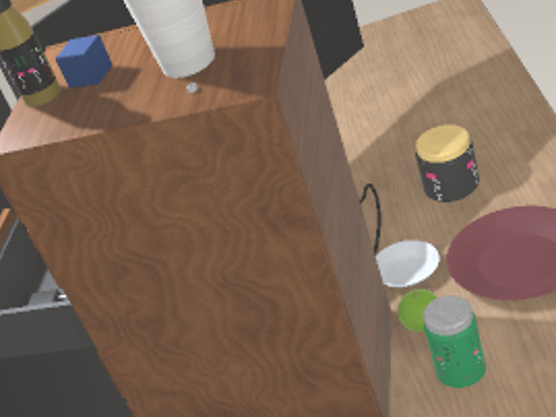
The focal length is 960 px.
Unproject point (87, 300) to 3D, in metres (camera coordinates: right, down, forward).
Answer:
(-0.225, 0.108, 1.115)

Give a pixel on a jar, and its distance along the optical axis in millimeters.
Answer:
[453, 341], 1188 millimeters

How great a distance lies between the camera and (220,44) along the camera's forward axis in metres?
1.04

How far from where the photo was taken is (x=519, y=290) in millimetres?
1346

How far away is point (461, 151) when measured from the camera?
150.2 centimetres

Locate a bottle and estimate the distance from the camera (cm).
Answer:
(19, 50), 101.7 cm

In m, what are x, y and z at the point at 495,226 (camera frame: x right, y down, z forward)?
(0.322, 0.028, 1.456)

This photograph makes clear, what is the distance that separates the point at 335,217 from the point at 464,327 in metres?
0.23

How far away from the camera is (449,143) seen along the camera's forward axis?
4.964 ft

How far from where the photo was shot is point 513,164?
1583mm

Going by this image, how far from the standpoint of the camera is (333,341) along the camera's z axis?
1.11 m

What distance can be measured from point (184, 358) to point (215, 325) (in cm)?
7.5

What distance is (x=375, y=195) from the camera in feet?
5.29

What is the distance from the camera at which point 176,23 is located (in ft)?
3.16
